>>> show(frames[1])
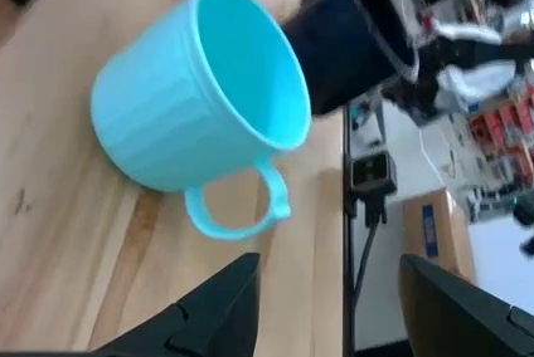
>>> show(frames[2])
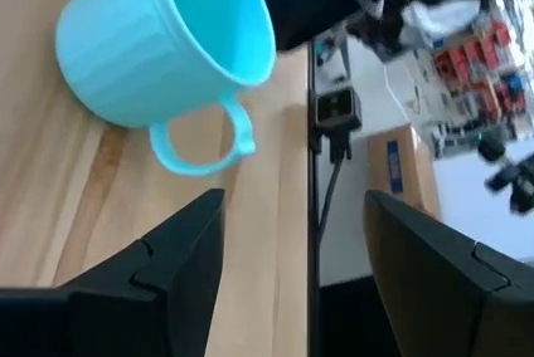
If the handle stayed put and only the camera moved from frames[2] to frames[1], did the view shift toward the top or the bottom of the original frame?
the top
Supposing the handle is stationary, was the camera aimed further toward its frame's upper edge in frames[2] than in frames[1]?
no
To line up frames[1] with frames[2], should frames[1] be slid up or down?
up
